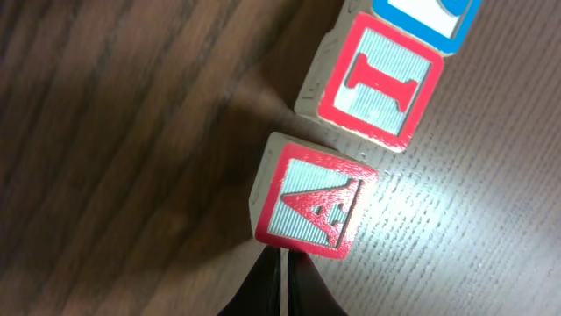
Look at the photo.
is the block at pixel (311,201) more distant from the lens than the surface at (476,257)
no
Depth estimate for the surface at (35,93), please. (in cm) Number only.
9.1
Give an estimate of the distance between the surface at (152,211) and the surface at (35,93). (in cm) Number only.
5.3
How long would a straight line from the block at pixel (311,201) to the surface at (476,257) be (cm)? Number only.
10.3
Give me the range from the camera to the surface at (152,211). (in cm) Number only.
10.4
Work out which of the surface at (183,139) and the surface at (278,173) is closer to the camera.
surface at (278,173)
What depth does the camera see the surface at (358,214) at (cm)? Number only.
8.5
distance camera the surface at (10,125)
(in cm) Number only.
9.2
